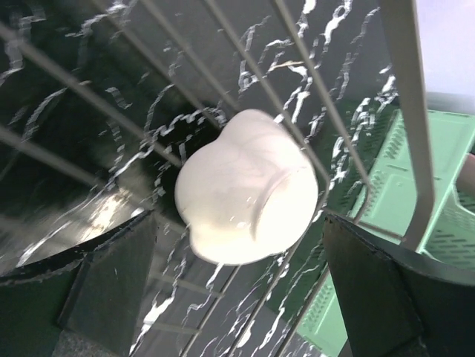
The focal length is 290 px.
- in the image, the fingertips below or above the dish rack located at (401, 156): below
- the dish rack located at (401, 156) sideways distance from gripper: right by 20.4 cm
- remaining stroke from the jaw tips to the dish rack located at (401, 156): 17.4 cm
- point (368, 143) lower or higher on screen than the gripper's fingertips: higher
